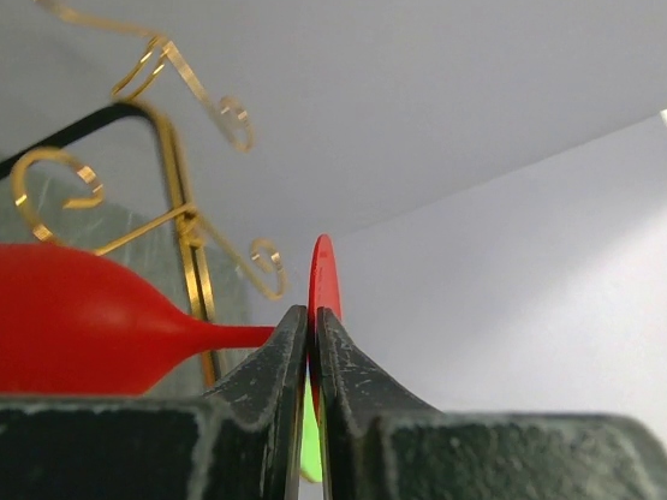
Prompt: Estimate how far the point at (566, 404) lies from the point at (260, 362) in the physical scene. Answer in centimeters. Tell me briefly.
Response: About 85.8 cm apart.

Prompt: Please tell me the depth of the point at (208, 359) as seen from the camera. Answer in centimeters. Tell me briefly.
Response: About 28.5 cm.

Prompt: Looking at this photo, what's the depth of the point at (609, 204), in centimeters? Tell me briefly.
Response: Estimated at 86.5 cm.

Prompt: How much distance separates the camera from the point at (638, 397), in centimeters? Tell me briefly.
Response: Approximately 78.2 cm.

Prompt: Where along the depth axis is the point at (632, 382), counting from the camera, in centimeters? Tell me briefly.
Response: Roughly 78.9 cm from the viewpoint.

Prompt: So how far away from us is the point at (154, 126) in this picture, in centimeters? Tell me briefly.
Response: Looks like 33.4 cm.

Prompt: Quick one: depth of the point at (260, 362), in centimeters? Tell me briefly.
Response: It's roughly 9.6 cm from the lens.

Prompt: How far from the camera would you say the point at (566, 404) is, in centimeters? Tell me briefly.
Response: It's about 80.8 cm away.

